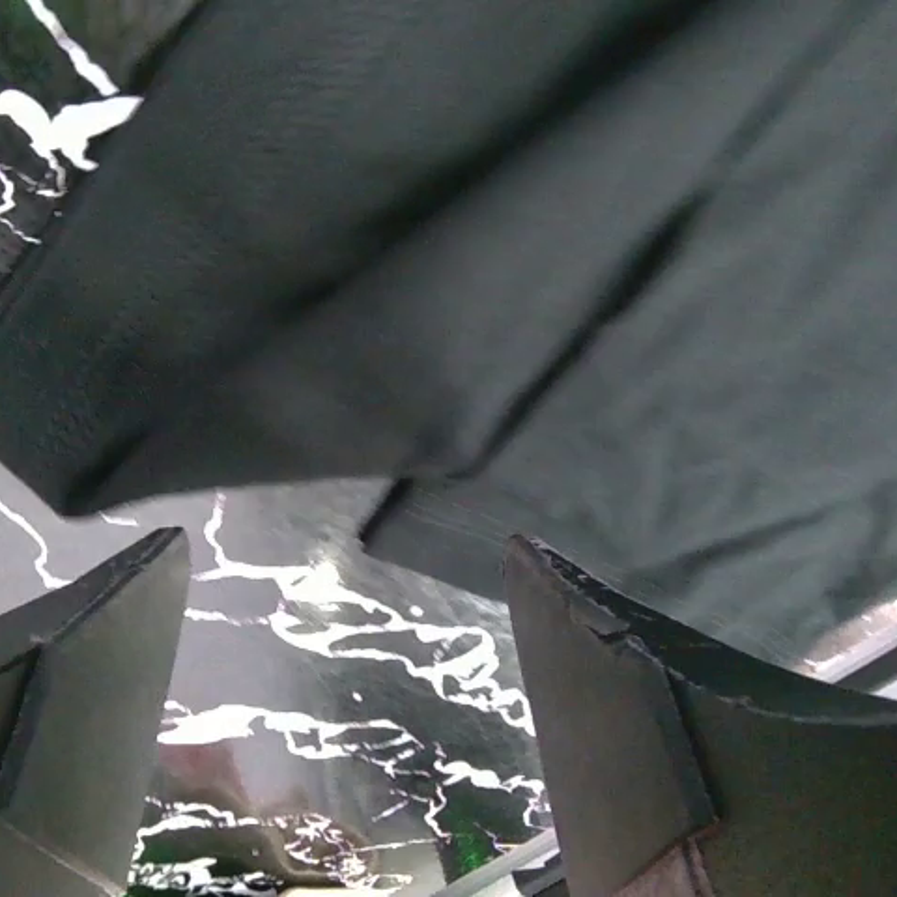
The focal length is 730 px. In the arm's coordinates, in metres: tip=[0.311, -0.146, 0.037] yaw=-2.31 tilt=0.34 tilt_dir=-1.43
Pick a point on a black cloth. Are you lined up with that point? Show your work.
Black cloth: pixel (591, 271)
Going straight down, the gripper lands at: (324, 477)
Gap right in the picture ≈ 0.047 m
Gap up in the picture ≈ 0.054 m
Picture right, in the arm's axes = (cos(yaw), sin(yaw)) = (cos(-2.31), sin(-2.31)) = (-0.674, -0.739)
Picture up, in the arm's axes = (-sin(yaw), cos(yaw)) = (0.739, -0.674)
Move = gap right * picture right + gap up * picture up = 0.047 * (-0.674, -0.739) + 0.054 * (0.739, -0.674) = (0.008, -0.071) m
Target = tip + move = (0.311, -0.146) + (0.008, -0.071) = (0.319, -0.217) m
Length of the move = sqrt(0.008^2 + (-0.071)^2) = 0.071 m
Lined up (within 0.02 m)? 0.071 >= 0.02, so no
